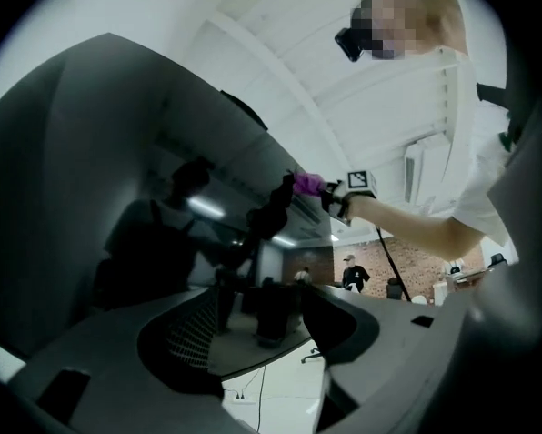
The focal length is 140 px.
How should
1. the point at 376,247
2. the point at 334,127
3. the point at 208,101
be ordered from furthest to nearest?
the point at 376,247 → the point at 334,127 → the point at 208,101

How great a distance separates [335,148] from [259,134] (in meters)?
1.66

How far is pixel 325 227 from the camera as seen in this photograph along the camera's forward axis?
0.66m

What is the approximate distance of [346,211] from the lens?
371mm

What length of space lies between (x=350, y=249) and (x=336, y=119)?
173.74 inches

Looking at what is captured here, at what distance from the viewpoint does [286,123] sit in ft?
4.93

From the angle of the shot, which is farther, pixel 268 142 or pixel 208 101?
pixel 268 142

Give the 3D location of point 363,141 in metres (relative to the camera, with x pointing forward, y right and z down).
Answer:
(1.600, 1.301, -1.053)

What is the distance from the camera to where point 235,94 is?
1182 millimetres

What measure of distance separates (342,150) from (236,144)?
1905 millimetres

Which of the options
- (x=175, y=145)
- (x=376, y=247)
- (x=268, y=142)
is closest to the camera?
(x=175, y=145)

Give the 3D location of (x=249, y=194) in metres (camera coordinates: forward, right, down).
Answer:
(0.314, -0.049, -0.053)

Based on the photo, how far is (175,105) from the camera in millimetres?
202

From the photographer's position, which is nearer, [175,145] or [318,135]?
[175,145]

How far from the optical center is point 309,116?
4.548 feet

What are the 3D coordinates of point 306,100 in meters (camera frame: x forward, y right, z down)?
(1.142, 0.370, -1.184)

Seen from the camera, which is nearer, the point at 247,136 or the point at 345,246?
the point at 247,136

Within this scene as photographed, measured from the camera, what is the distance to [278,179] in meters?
0.43

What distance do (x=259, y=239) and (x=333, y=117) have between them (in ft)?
5.95

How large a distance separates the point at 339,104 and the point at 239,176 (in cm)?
171.6

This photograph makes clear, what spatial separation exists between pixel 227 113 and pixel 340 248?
543.9 centimetres

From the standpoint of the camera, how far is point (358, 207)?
0.34m

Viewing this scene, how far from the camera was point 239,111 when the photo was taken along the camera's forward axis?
360mm
